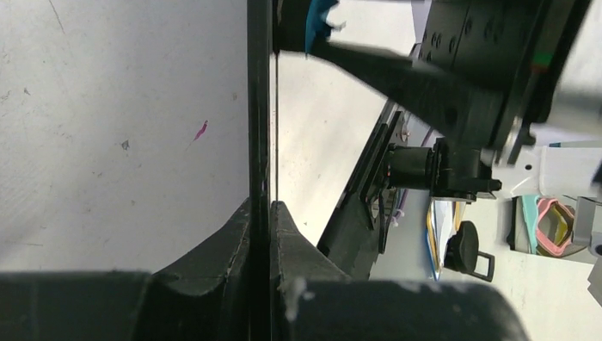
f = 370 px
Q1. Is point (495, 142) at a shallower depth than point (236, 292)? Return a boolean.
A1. false

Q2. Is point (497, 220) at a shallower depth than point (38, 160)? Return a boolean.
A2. false

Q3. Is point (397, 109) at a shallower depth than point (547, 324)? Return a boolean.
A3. true

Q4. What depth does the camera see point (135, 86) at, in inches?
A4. 7.6 inches

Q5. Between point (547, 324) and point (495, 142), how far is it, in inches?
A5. 112.7 inches

